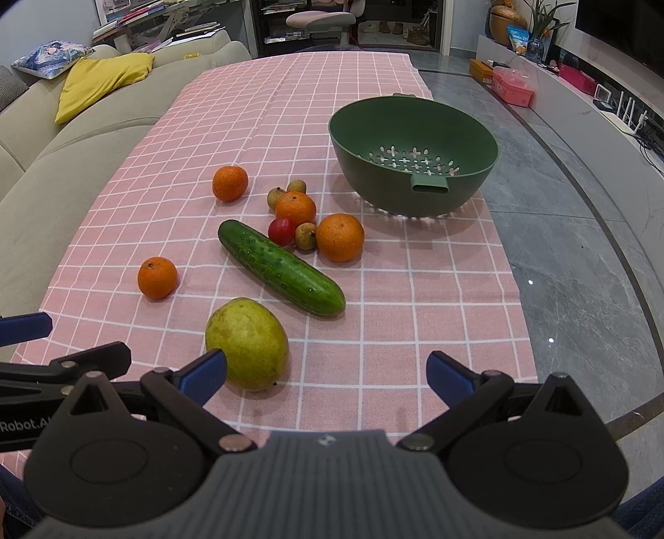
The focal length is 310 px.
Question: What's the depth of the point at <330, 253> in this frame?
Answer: About 11.5 inches.

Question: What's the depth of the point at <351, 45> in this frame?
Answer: About 73.6 inches.

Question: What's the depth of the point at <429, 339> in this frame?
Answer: About 10.1 inches.

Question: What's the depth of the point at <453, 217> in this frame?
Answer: About 13.4 inches.

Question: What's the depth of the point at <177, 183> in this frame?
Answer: About 16.4 inches.

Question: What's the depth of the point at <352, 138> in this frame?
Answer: About 14.7 inches.

